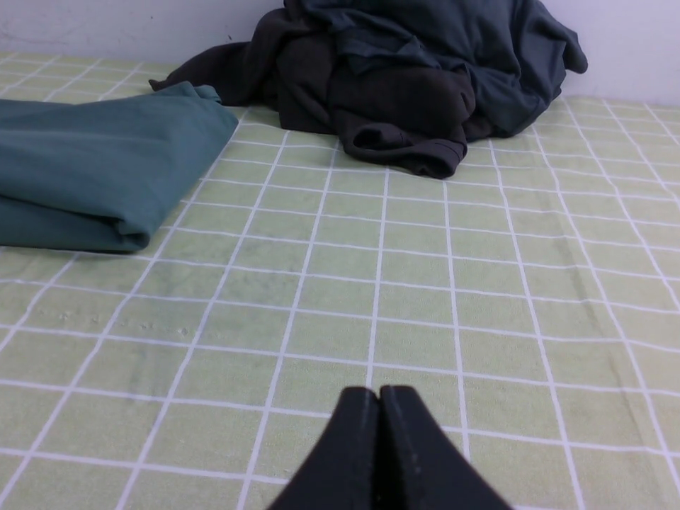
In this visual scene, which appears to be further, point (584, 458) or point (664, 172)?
point (664, 172)

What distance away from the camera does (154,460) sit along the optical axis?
284mm

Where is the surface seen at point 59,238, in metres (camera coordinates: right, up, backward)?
(-0.177, 0.010, -0.413)

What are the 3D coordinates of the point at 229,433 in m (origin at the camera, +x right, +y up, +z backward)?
(-0.051, -0.083, -0.298)

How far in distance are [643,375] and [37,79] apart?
2.079 ft

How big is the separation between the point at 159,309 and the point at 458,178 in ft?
0.93

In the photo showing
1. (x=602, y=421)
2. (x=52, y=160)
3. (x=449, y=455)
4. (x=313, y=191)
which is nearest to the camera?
(x=449, y=455)

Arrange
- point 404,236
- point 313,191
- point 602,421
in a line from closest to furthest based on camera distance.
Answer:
point 602,421 < point 404,236 < point 313,191

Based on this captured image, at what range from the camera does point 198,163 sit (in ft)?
1.64

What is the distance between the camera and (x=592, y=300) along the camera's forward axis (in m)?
0.41

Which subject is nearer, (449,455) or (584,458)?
(449,455)

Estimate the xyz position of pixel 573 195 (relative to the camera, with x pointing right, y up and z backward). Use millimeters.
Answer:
(193, 49, -528)

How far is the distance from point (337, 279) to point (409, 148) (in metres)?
0.18

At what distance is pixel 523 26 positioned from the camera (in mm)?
613

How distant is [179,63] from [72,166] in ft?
1.24

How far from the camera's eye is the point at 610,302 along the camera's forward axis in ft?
1.33

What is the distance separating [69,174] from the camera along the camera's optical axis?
1.341ft

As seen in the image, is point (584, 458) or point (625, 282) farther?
point (625, 282)

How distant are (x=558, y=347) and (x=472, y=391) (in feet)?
0.22

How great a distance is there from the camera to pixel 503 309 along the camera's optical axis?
1.286ft

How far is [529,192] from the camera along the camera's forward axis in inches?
20.81

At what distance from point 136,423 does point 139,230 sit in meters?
0.14

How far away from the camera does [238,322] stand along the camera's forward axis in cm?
36.6
